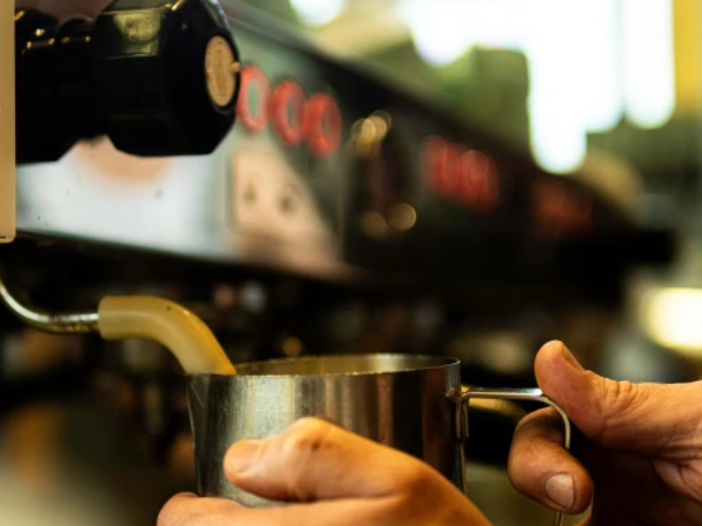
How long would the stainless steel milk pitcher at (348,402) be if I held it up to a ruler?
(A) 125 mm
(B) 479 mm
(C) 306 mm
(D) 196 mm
A
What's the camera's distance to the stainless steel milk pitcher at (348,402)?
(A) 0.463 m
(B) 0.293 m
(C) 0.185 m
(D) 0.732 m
A
